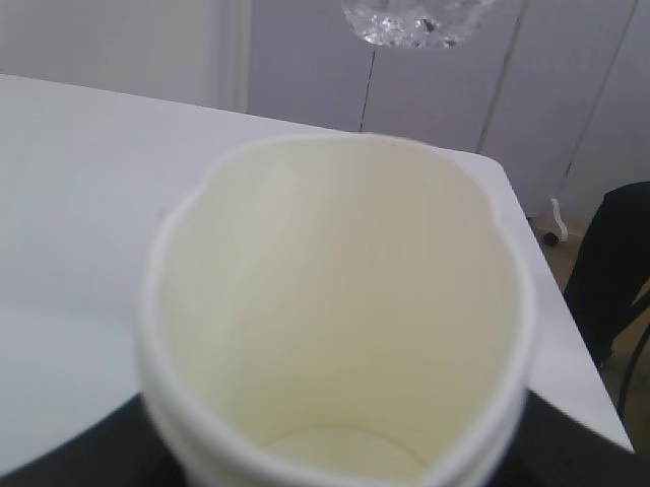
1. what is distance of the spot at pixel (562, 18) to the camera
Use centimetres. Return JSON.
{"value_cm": 134.7}
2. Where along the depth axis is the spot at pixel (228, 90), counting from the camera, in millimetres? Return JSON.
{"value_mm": 1277}
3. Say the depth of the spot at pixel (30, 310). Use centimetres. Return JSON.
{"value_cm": 24.5}
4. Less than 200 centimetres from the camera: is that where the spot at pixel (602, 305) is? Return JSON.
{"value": true}
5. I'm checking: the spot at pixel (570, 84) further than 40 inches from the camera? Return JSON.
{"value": true}
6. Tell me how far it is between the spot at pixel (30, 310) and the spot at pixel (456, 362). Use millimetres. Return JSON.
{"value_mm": 224}
